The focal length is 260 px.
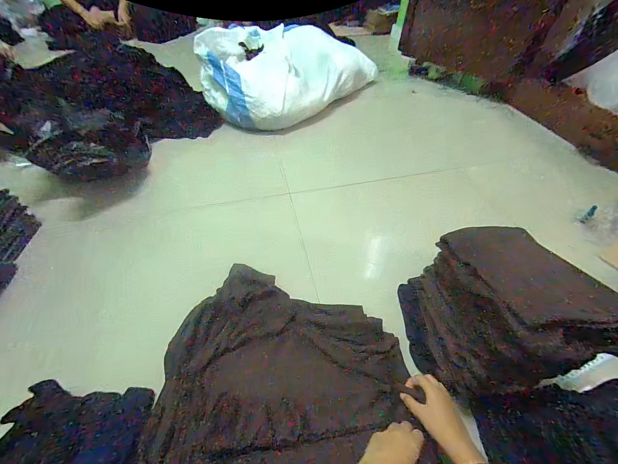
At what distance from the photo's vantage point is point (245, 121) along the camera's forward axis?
40.23 inches

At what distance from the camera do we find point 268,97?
0.98 meters

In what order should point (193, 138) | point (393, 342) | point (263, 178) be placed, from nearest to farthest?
point (393, 342) < point (263, 178) < point (193, 138)

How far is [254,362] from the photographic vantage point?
1.561 ft

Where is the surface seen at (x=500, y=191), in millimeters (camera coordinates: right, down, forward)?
(507, -107, 698)

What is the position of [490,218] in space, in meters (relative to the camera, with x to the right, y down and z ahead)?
(0.493, -0.036, 0.717)

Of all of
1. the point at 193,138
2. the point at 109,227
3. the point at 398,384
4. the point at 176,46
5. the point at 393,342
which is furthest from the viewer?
the point at 176,46

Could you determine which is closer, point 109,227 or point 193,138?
point 109,227

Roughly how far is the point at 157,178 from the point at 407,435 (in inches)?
35.36

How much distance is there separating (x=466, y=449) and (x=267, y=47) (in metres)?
1.49

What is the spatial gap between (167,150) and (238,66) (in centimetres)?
41.2

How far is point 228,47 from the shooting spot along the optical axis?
1072 mm

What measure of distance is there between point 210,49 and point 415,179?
0.92 m

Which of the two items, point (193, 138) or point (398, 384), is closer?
point (398, 384)

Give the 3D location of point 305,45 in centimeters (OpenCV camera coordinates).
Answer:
(-1.7, -86.6, 123.0)

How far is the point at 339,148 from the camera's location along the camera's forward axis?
0.91 metres

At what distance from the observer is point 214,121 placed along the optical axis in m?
1.07

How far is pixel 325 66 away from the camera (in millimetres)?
1142

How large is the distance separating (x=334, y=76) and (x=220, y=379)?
3.693 feet

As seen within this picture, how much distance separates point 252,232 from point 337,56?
0.93 m

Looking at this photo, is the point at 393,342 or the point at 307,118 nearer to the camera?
the point at 393,342

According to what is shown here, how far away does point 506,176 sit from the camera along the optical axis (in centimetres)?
68.1

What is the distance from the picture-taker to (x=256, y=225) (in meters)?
0.83
